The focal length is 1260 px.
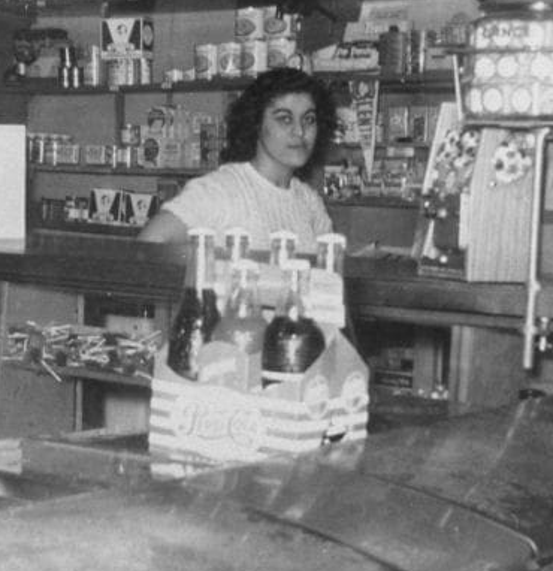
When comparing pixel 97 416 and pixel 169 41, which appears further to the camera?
pixel 169 41

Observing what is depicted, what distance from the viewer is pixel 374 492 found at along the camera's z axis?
0.99 meters

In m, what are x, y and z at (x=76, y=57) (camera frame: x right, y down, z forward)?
(-0.99, -1.13, 6.24)

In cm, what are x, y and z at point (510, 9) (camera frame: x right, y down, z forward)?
(29, -34, 159)

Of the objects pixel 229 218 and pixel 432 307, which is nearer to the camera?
pixel 432 307

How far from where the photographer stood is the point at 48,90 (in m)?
6.23

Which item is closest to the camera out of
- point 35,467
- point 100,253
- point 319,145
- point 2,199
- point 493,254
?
point 35,467

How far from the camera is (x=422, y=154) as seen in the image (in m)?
5.26

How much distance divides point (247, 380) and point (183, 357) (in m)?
0.09

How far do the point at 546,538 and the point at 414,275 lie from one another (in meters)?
1.44

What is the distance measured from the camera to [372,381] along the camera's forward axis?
2.43m

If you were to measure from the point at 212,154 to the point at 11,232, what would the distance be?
6.49ft

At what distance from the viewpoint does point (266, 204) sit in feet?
13.4

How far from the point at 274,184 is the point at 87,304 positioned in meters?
1.07

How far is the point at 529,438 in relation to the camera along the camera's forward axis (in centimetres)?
125

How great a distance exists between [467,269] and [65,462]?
1.06 metres

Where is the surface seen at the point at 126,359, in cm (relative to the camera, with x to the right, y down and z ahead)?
(-36, 18, 302)

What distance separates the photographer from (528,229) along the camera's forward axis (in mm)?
2158

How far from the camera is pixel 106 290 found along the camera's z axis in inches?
110

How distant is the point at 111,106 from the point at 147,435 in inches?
197

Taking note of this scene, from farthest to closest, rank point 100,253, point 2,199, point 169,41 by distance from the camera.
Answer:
point 169,41, point 2,199, point 100,253

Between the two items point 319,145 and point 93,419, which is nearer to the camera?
point 93,419

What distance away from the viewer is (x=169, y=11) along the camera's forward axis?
612cm
